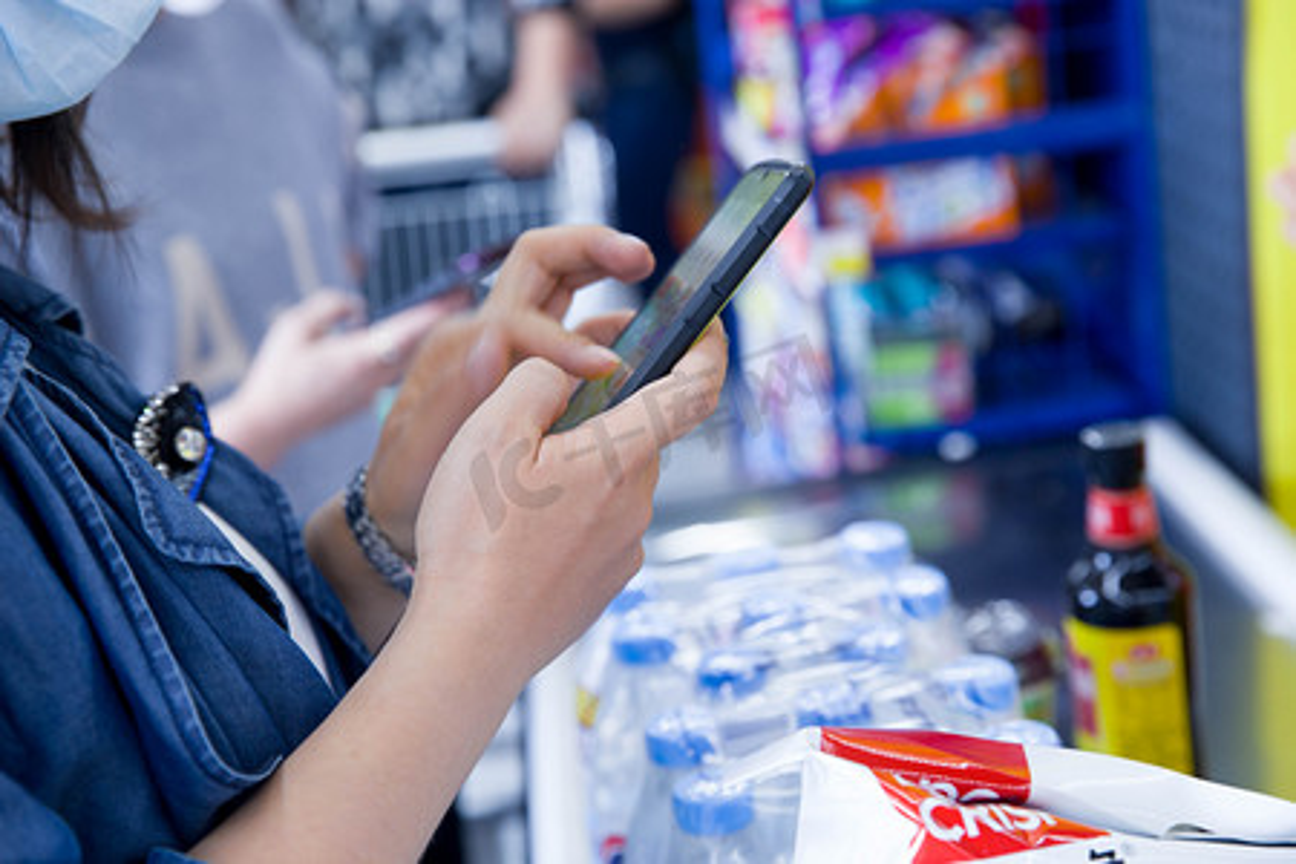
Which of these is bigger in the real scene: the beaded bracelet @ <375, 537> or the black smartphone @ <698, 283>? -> the black smartphone
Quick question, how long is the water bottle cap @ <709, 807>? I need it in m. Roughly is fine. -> approximately 0.03 meters
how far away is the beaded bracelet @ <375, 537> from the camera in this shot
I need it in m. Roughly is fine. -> approximately 0.97 meters
